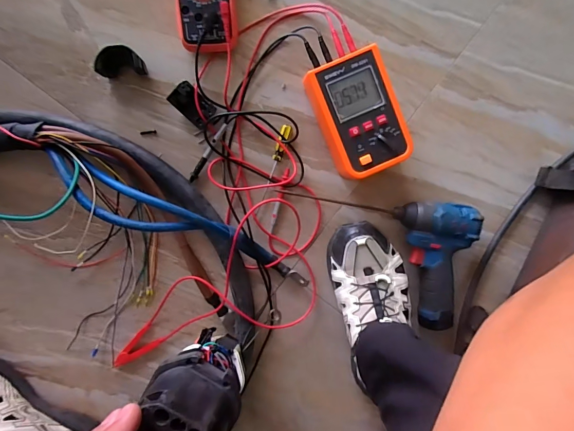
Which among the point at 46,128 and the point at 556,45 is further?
the point at 556,45

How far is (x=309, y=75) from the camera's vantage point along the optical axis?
47.9cm

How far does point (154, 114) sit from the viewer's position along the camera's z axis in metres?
0.524

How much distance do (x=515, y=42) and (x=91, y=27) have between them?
62.8 cm

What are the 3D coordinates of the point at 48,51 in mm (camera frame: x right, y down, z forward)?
(-336, -231, 512)

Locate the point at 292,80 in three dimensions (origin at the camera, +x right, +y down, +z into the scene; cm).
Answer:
(0.8, -19.8, 53.5)

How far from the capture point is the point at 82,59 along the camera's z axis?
1.685 feet

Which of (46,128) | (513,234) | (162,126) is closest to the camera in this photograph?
(46,128)

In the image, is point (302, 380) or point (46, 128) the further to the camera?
point (302, 380)

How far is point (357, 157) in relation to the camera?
49.3cm

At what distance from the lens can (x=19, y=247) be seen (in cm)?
52.3

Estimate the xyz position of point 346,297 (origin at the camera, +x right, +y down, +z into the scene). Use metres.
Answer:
(0.084, 0.116, 0.515)

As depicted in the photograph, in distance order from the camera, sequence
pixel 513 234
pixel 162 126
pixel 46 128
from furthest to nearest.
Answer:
1. pixel 513 234
2. pixel 162 126
3. pixel 46 128

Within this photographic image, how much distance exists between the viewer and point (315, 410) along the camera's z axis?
603 millimetres

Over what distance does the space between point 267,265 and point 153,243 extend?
0.175m

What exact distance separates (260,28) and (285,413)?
605 millimetres

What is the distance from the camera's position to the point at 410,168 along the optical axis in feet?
1.865

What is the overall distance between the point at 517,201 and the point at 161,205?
0.536 meters

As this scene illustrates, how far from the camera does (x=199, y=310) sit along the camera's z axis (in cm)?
56.4

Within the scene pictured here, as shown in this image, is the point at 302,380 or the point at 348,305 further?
the point at 302,380

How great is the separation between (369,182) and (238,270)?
0.237 meters

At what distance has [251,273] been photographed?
1.842 feet

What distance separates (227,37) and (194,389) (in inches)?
16.90
